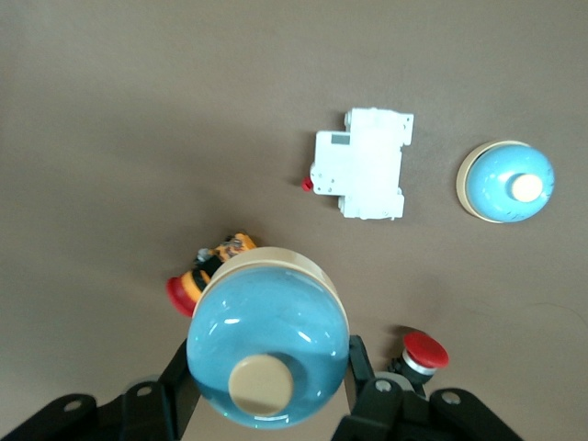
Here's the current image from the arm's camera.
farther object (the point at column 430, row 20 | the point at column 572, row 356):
the point at column 572, row 356
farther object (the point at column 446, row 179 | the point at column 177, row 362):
the point at column 446, row 179
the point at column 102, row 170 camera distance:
29.3 cm
